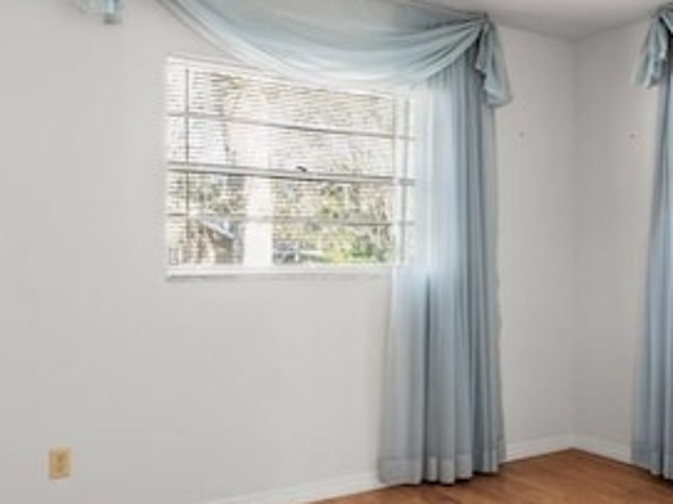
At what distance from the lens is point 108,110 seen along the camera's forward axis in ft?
11.2

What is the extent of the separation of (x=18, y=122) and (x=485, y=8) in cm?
223

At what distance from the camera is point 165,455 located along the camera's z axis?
3.50 m

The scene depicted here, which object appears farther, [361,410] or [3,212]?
[361,410]

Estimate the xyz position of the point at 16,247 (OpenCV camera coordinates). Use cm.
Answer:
(-114, -2, 325)

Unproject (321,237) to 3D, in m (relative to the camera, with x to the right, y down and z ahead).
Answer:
(-0.05, -0.07, 3.89)

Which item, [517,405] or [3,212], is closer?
[3,212]

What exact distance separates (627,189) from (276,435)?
87.8 inches

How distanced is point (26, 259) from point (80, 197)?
301mm

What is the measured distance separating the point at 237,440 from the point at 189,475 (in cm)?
23

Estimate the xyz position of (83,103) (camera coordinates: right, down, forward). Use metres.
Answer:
(-0.94, -0.57, 3.37)

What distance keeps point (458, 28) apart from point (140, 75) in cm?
155

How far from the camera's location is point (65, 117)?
334cm

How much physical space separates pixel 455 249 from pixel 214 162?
1.22m

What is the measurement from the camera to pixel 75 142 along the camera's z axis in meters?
3.35

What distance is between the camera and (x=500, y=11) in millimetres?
4153

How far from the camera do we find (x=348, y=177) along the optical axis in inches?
156

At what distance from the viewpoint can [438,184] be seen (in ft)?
13.2

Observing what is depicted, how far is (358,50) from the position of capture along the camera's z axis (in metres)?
3.79

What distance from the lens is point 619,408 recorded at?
428 centimetres

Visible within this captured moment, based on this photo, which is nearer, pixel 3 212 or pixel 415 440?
pixel 3 212
